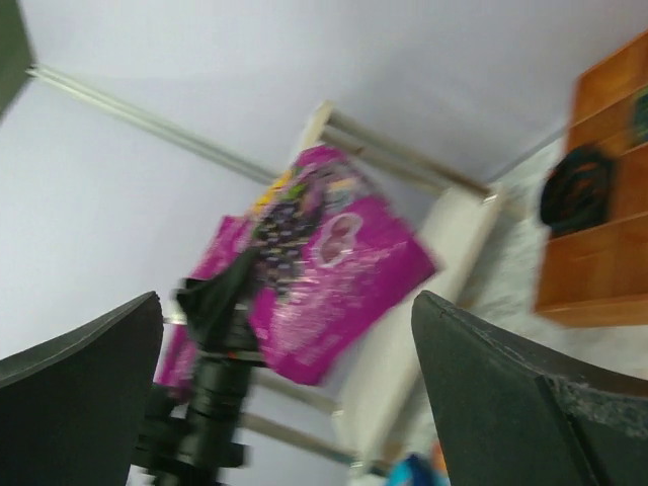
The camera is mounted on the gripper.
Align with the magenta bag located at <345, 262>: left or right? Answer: Right.
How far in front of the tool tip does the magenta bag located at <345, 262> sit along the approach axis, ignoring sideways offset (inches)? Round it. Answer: ~3 inches.
